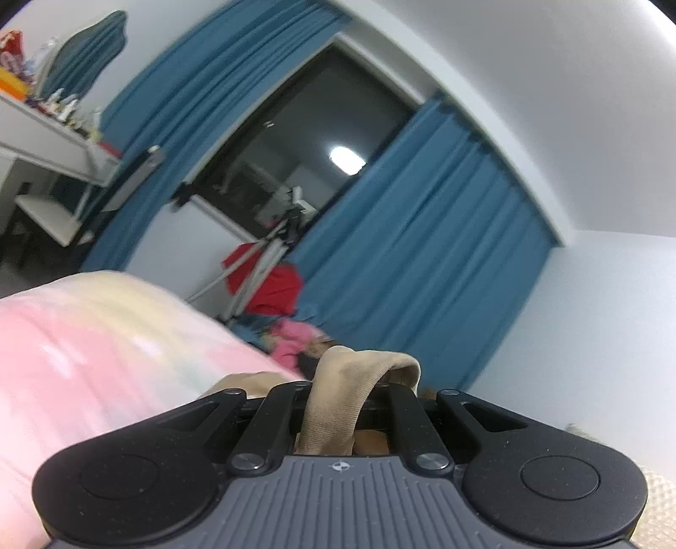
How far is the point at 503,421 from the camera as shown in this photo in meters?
0.075

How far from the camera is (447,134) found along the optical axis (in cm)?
183.8

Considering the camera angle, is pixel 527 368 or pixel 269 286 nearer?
pixel 269 286

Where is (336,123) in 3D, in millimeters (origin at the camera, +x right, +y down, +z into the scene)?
(-30, -1143, 1880)

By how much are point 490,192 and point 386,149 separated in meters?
0.851

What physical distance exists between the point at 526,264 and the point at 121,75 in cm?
304.2

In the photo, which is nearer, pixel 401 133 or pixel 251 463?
pixel 251 463

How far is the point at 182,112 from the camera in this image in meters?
1.385

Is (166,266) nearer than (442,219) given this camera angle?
Yes

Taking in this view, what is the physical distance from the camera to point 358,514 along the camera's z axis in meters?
0.046

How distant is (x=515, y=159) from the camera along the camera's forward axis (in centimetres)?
189.1

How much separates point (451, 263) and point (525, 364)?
0.913 metres

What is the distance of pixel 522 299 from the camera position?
222.6cm

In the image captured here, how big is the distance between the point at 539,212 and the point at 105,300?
2746 millimetres

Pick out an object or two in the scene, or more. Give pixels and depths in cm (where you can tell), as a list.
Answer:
- tan garment [351, 393]
- pastel bed cover [85, 351]: 28.3 cm
- dark window [304, 148]
- tripod [262, 262]: 119.2 cm
- white desk [47, 135]

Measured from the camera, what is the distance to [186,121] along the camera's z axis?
138.9 centimetres

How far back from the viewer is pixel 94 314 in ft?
1.154

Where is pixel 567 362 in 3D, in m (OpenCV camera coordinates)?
(1.482, 0.435, 1.652)
